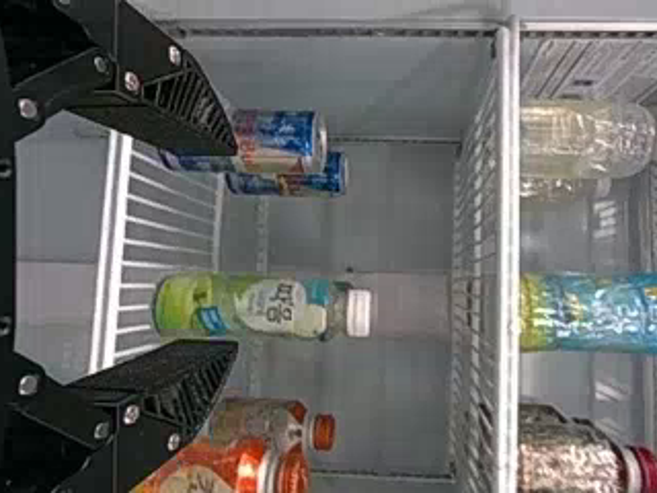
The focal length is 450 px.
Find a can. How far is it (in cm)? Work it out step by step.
Location: (280, 136)
Endpoints: (279, 111), (279, 173)
Size in the image = 173 - 111 = 62 px
Actual size ≈ 5.0 cm
Depth = focal length · actual size / size in the image = 450 · 5.0 / 62 = 36.3 cm
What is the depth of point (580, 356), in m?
0.641
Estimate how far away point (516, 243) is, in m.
0.300
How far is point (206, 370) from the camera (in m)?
0.154
